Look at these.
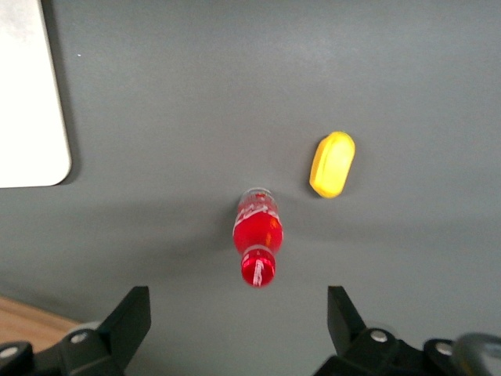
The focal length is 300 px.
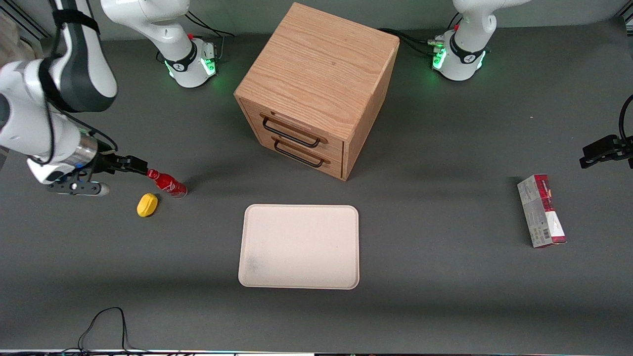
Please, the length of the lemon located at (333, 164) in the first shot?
About 83 millimetres
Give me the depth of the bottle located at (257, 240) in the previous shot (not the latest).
About 268 millimetres
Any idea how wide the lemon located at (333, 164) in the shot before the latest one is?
About 49 millimetres
